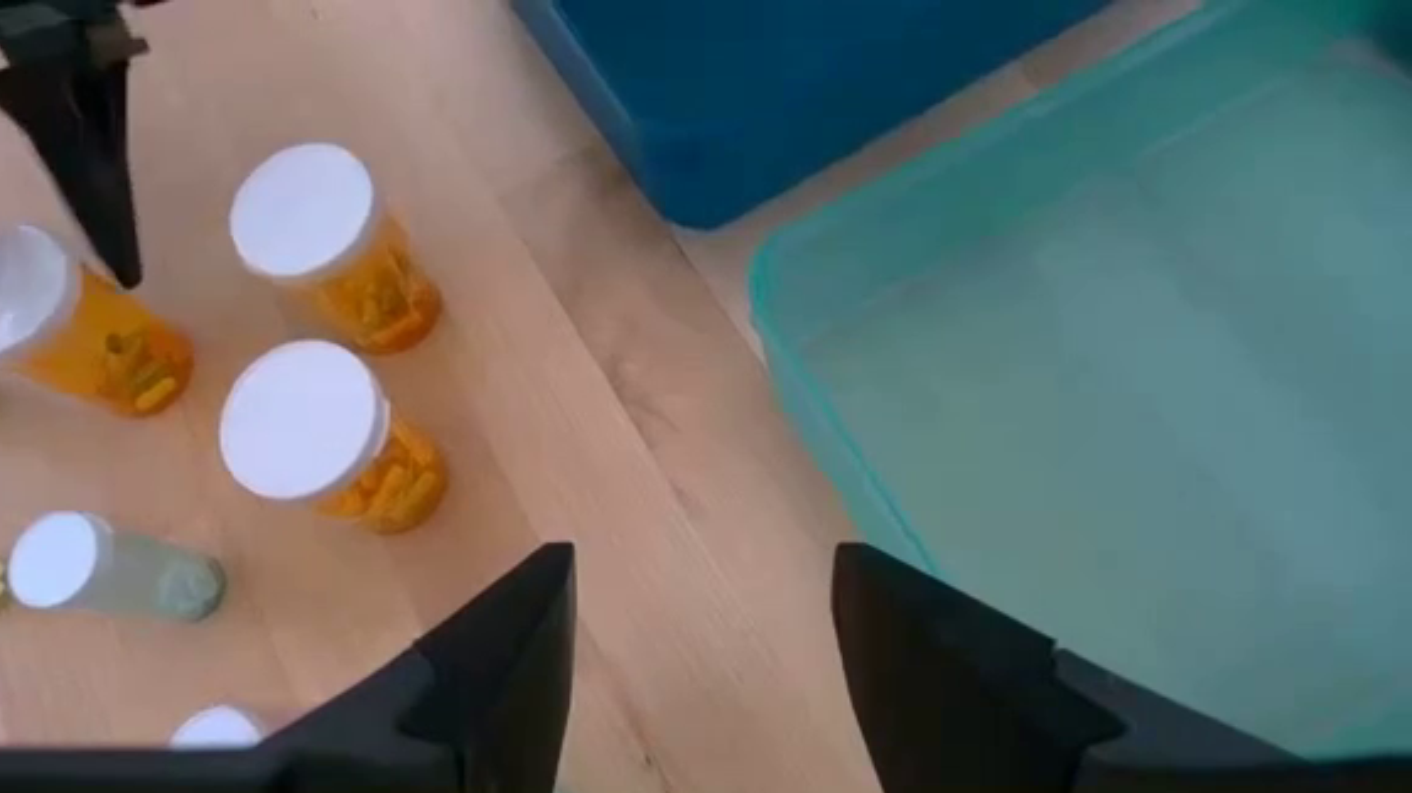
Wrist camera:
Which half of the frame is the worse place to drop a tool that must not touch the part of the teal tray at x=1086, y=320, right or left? right
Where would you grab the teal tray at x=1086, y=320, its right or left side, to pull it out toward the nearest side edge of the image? right
